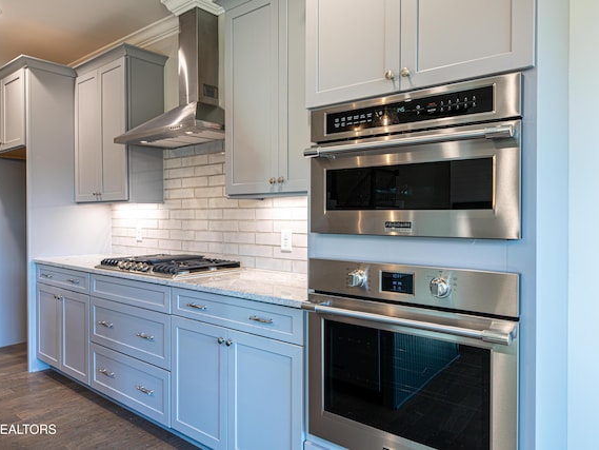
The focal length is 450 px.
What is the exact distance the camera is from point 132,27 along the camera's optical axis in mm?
3591

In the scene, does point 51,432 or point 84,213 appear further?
point 84,213

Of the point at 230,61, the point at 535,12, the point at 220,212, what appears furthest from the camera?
the point at 220,212

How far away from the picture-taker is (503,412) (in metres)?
1.32

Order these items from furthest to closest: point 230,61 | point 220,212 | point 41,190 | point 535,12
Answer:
1. point 41,190
2. point 220,212
3. point 230,61
4. point 535,12

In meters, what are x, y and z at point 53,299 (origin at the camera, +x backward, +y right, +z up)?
(-3.56, -1.97, -0.60)

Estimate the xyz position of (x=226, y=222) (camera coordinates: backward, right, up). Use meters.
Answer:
(-3.14, -0.51, 0.02)

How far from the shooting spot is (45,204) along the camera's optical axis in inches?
149

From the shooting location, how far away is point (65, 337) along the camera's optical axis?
11.2 ft

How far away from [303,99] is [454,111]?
946 mm

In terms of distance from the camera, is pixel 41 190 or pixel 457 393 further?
pixel 41 190

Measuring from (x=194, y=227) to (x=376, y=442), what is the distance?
221cm

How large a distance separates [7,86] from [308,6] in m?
3.36

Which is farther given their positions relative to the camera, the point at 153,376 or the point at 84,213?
the point at 84,213

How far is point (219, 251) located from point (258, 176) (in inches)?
38.4

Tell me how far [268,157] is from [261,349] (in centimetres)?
98

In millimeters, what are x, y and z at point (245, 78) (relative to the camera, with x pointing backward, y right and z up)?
(-2458, -296, 806)

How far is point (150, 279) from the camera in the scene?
2.60 metres

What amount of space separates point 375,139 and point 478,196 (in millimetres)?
421

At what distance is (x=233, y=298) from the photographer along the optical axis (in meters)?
2.14

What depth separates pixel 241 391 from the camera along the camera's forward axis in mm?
2109

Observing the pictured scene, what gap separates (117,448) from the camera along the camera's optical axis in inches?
97.6

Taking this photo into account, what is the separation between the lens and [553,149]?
1437mm
